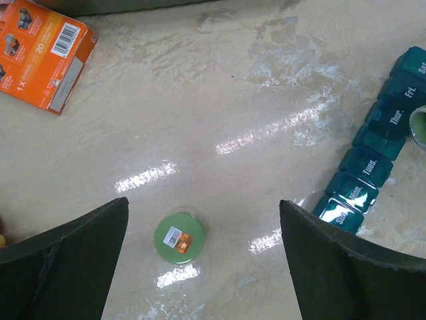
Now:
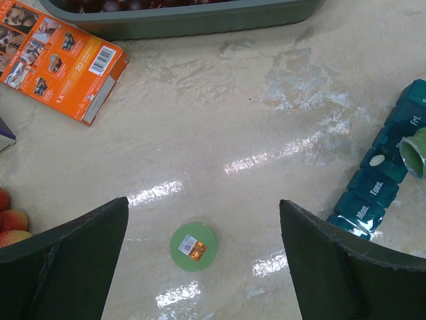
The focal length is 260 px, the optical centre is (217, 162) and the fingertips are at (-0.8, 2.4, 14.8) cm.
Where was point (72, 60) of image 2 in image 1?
[31, 40]
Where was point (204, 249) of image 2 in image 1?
[190, 241]
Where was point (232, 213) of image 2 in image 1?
[219, 201]
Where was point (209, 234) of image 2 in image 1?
[195, 225]
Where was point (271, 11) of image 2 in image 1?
out of view
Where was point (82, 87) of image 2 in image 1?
[45, 71]
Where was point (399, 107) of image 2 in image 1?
[393, 78]
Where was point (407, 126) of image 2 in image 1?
[401, 99]
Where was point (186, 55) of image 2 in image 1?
[161, 30]
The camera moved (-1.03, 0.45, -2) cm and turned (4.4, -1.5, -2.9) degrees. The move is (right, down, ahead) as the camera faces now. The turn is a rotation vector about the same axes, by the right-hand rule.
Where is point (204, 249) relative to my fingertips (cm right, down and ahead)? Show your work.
Match in image 1: (190, 241)
Lens distortion: small, but the shift is too small to rely on once the turn is undone
Depth ≈ 26.6 cm
Right of the camera = (x - centre x) * depth / focal length = (204 - 217) * 26.6 / 260 = -1.3 cm
Down from the camera = (y - centre y) * depth / focal length = (249 - 162) * 26.6 / 260 = 8.9 cm
Offset = (right, down, depth) - fingertips = (-1.3, 8.9, 26.6) - (-0.8, 2.4, 14.8) = (-0.5, 6.5, 11.8) cm
Would the fingertips close on that exact spot? no
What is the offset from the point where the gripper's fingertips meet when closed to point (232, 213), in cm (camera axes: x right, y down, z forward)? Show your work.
Match in image 1: (219, 201)
Lens distortion: small
Without the rotation = (219, 201) rotated by (-4.4, 1.5, 2.9) degrees = (223, 222)
Parallax in x = 223 - 232 = -9 px, too small to triangulate
Depth ≈ 28.7 cm
Right of the camera = (x - centre x) * depth / focal length = (232 - 217) * 28.7 / 260 = 1.7 cm
Down from the camera = (y - centre y) * depth / focal length = (213 - 162) * 28.7 / 260 = 5.6 cm
Offset = (right, down, depth) - fingertips = (1.7, 5.6, 28.7) - (-0.8, 2.4, 14.8) = (2.5, 3.2, 13.9) cm
Would the fingertips close on that exact spot? no
